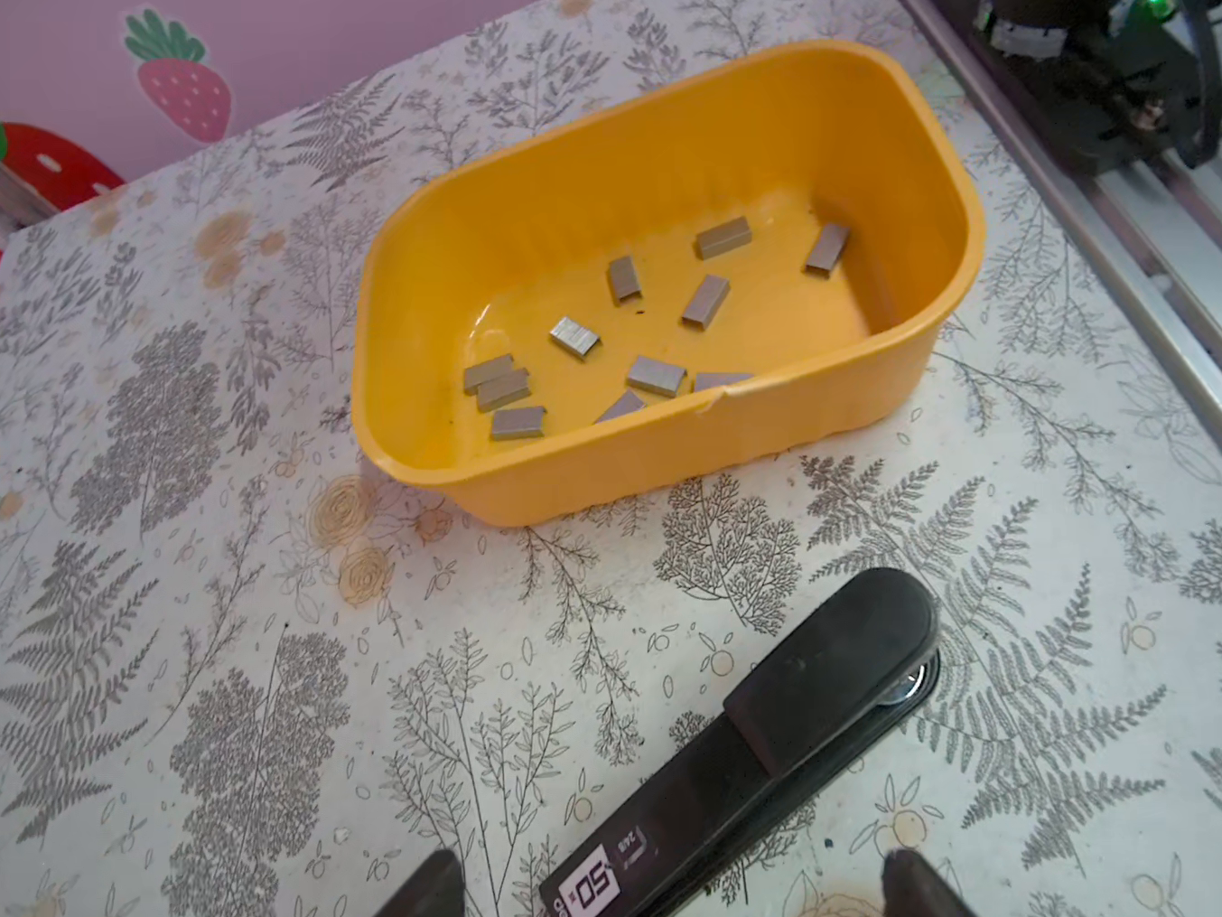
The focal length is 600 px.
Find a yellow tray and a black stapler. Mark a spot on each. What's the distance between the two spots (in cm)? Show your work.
Yellow tray: pixel (797, 138), depth: about 29.3 cm
Black stapler: pixel (851, 673), depth: about 16.6 cm
Offset in the image plane: about 21.4 cm
Depth offset = 29.3 - 16.6 = 12.7 cm
Straight-line distance = sqrt(offset in the image plane^2 + depth offset^2) = sqrt(21.4^2 + 12.7^2) = 24.9 cm
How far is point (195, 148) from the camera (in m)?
0.56
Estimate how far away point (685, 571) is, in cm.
25.4
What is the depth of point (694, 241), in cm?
32.1
